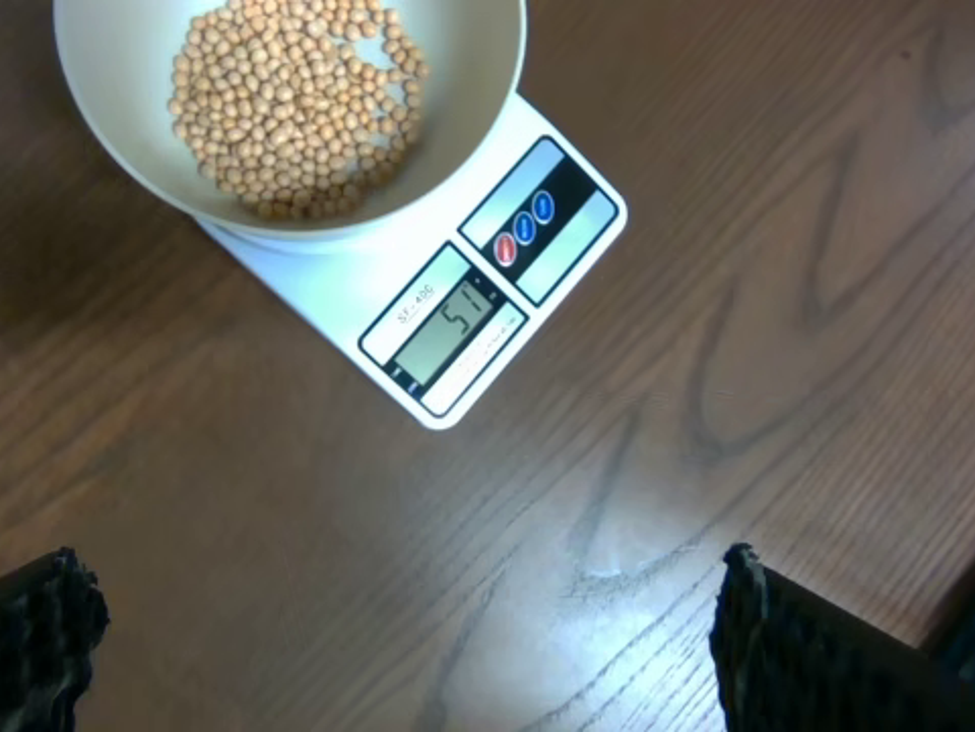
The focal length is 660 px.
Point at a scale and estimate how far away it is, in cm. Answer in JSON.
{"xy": [433, 301], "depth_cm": 31.5}
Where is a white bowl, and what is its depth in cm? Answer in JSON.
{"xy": [120, 37], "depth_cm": 25.4}
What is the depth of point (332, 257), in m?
0.308
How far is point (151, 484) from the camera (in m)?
0.315
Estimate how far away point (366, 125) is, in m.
0.293
